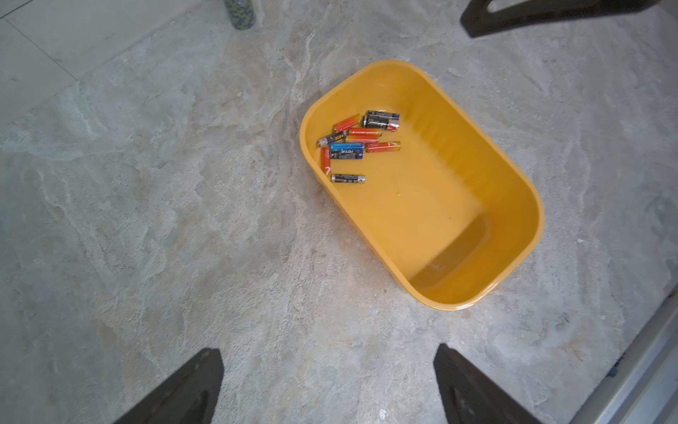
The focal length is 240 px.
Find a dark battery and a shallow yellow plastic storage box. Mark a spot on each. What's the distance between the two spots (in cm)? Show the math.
Dark battery: at (378, 113), depth ≈ 31.1 cm
Shallow yellow plastic storage box: at (446, 209), depth ≈ 29.1 cm
Gap in the image plane ≈ 14.3 cm
Depth gap = 31.1 − 29.1 = 2.0 cm
Straight-line distance = √(gap in the image plane² + depth gap²) = √(14.3² + 2.0²) = 14.4 cm
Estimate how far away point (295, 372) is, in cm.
25.2
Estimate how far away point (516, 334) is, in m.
0.262
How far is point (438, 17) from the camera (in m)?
0.362
